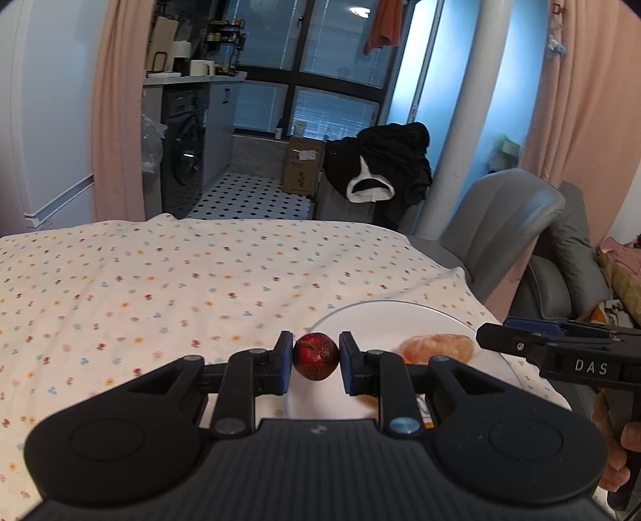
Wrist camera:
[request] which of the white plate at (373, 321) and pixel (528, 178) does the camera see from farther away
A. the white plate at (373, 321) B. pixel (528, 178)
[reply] B
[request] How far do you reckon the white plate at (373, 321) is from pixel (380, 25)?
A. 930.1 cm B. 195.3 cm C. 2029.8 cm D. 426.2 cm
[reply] B
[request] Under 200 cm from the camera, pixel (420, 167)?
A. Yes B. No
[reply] A
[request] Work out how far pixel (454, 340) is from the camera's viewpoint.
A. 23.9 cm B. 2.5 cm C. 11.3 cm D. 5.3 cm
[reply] A
